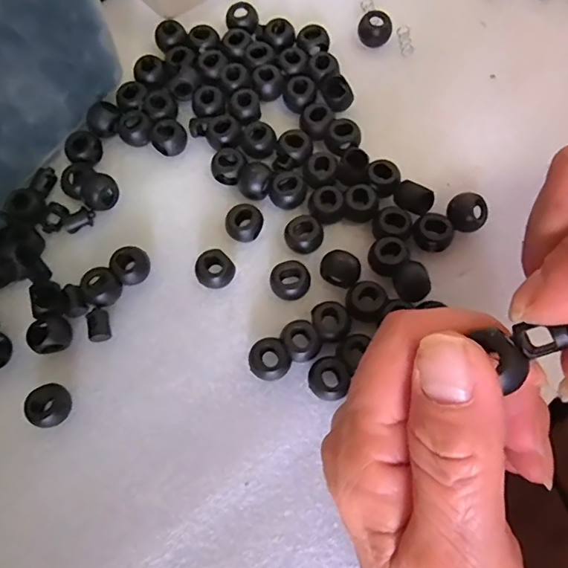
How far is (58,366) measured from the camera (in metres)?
0.234

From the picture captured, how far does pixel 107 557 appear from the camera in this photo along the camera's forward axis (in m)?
0.213

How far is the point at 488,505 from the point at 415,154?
191mm

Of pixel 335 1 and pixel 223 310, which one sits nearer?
pixel 223 310

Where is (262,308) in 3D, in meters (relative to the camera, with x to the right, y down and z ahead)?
(-0.011, 0.012, 0.233)

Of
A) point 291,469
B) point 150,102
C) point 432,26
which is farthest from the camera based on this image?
point 432,26

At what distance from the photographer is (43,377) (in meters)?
0.232

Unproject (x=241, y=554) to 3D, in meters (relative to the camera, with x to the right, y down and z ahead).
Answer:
(-0.017, 0.112, 0.202)

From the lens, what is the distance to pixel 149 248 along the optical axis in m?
0.253

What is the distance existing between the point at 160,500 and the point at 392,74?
25.7 centimetres

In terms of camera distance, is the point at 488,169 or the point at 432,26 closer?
the point at 488,169

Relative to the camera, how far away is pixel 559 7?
298mm

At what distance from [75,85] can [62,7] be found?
0.042 meters

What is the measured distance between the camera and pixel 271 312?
0.232m

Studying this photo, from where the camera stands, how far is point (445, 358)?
4.70 inches

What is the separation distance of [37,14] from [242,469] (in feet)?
0.714

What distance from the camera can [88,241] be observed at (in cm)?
25.7

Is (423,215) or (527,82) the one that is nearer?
(423,215)

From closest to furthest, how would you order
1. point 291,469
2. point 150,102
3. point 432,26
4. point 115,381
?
point 291,469 → point 115,381 → point 150,102 → point 432,26

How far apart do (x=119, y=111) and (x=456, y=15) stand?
211mm

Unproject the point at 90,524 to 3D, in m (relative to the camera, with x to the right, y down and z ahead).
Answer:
(-0.087, 0.108, 0.218)

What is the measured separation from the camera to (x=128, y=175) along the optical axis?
0.270 m

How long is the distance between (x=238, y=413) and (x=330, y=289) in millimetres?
73
